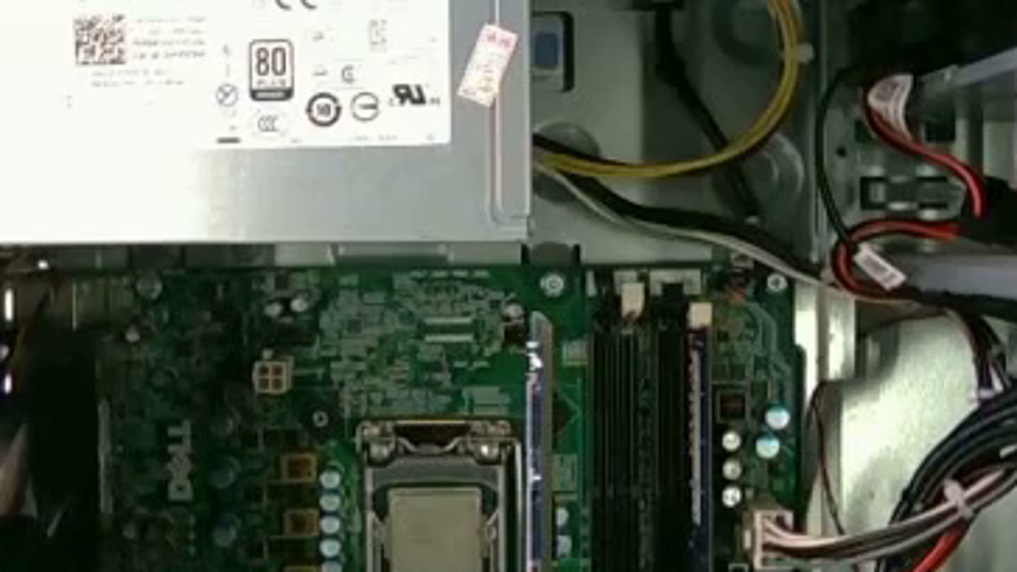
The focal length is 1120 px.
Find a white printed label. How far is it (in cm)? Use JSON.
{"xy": [261, 40], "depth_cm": 22.0}
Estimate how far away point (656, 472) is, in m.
0.356
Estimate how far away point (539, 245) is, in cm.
37.1
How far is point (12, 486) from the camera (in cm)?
27.5
